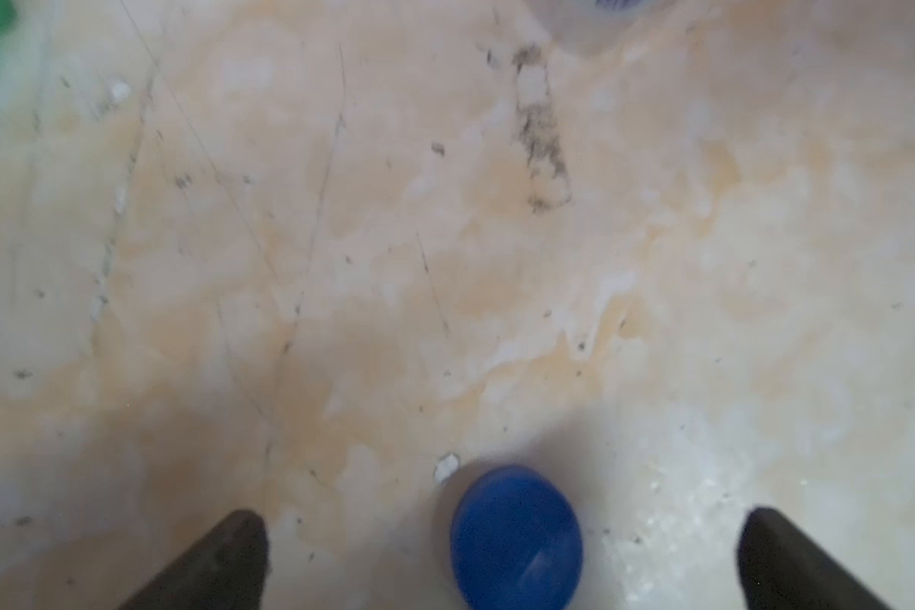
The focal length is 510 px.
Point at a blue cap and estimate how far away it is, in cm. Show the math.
Pixel: (516, 545)
Edges: (451, 548), (582, 548)
Span in the image = 582 - 451 = 131 px
Actual span ≈ 3.1 cm
Depth = focal length · actual span / span in the image = 510 · 3.1 / 131 = 12.1 cm
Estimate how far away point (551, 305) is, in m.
0.151
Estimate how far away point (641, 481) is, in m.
0.139
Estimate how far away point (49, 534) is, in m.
0.119
